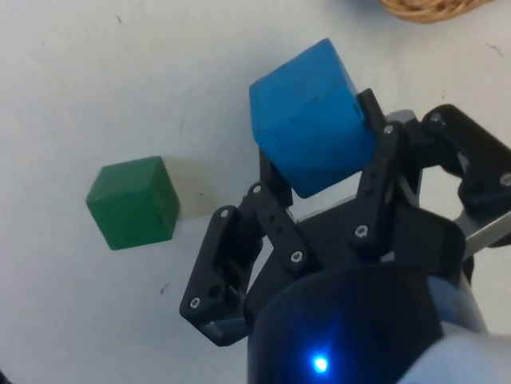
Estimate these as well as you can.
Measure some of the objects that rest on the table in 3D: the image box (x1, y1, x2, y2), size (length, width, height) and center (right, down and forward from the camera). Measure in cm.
1. green cube: [86, 157, 180, 250]; [5.0, 4.9, 5.1]; [-9.1, 0.6, 38.0] cm

